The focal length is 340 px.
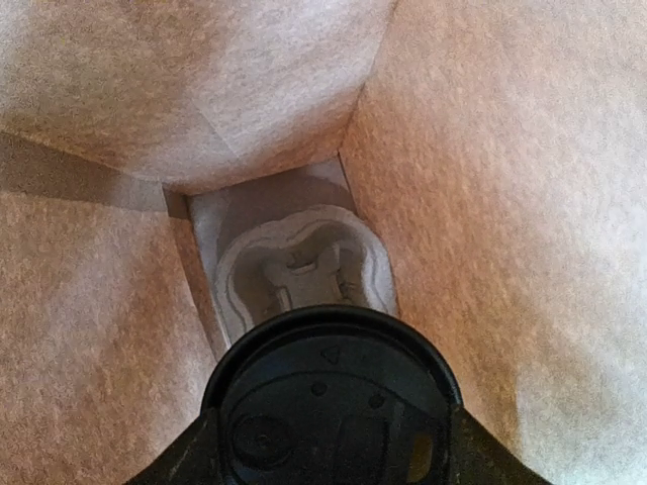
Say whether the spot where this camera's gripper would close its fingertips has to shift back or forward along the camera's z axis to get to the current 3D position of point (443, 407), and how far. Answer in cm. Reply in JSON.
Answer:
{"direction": "back", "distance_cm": 1.9}

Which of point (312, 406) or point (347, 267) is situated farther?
point (347, 267)

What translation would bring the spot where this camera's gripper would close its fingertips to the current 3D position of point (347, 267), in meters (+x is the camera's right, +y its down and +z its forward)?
(0.009, -0.042, 0.108)

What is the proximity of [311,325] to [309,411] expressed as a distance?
0.022 metres

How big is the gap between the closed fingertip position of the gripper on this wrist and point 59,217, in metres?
0.117

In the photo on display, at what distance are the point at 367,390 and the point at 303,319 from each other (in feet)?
0.077

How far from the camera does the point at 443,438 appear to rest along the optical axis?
0.068 meters

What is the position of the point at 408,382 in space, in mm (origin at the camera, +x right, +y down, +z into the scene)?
(19, 32, 78)

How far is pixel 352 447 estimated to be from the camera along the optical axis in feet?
0.230

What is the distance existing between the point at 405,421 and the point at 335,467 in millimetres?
20

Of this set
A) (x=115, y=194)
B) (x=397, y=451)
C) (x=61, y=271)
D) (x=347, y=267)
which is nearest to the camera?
(x=397, y=451)

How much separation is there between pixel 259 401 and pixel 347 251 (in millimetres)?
132

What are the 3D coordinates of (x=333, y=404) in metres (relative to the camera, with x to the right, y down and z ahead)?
(0.001, 0.037, 0.075)

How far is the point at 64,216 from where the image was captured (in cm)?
9.8

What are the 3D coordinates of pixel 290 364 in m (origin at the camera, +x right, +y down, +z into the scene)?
(-0.010, 0.028, 0.080)

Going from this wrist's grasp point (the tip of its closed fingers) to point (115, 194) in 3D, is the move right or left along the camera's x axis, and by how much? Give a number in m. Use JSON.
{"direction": "left", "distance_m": 0.098}

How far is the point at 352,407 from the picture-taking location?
75mm

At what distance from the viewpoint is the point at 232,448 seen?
0.237ft

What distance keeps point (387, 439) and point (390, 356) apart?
21mm

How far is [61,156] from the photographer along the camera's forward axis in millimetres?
100

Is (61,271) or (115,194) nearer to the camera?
(61,271)

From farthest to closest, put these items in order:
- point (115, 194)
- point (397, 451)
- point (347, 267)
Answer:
point (347, 267)
point (115, 194)
point (397, 451)

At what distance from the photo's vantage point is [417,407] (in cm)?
7.4

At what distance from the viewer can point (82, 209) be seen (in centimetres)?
10.9

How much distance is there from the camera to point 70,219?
0.102 metres

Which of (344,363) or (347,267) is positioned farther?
(347,267)
